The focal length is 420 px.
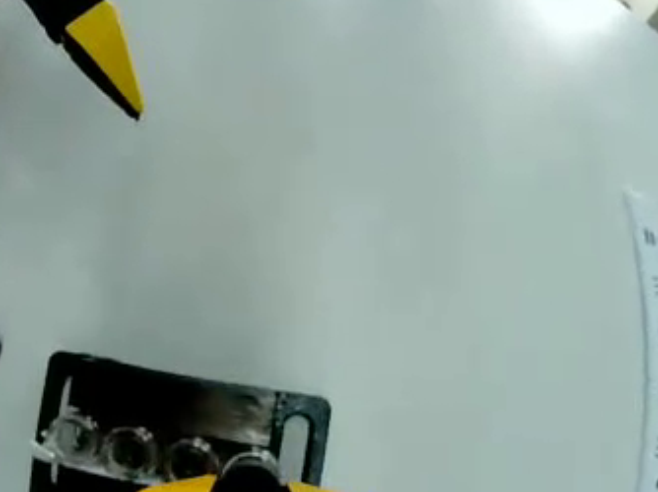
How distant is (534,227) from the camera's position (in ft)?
0.832

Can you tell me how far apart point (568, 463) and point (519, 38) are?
0.351 m

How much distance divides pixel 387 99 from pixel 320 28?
0.250ft

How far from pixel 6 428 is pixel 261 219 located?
0.171 m

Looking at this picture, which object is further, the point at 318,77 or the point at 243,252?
the point at 318,77

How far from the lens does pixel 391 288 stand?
0.215 meters

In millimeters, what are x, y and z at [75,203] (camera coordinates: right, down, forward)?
(-134, -26, 194)

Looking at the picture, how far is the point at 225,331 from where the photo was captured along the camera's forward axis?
0.618 feet

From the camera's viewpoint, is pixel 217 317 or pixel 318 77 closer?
pixel 217 317

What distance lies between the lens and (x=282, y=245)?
210 millimetres

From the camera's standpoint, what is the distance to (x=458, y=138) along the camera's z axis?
26.3cm

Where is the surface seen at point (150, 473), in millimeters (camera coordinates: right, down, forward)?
(-58, 77, 117)

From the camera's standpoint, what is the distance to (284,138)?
0.767ft

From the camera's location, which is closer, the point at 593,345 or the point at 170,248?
the point at 170,248

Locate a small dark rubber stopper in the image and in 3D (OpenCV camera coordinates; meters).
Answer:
(249, 487), at (-0.021, 0.072, 0.109)

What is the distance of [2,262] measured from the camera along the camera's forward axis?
0.567 ft

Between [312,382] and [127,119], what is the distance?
182mm

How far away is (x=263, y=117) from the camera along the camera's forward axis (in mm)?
236
